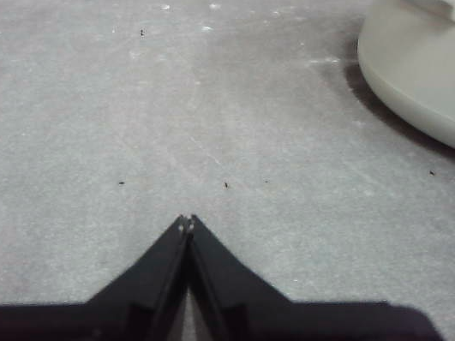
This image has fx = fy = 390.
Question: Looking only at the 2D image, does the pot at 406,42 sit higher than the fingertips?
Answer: Yes.

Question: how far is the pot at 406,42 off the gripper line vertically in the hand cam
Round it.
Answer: Up 5 cm.

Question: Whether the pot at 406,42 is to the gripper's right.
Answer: Yes.

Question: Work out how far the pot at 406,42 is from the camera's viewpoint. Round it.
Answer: Approximately 28 cm.

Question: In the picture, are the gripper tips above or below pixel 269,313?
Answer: Above.

